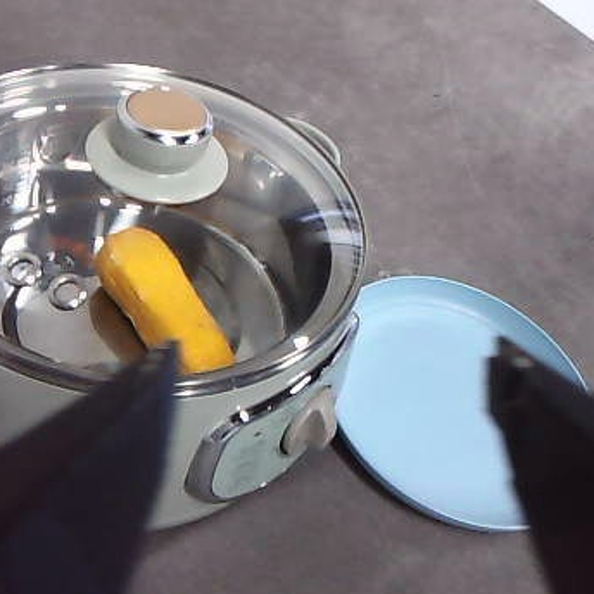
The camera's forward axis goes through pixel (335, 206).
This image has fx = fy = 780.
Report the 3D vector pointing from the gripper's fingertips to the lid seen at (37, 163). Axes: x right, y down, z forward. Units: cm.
(-17.2, -5.2, 32.1)
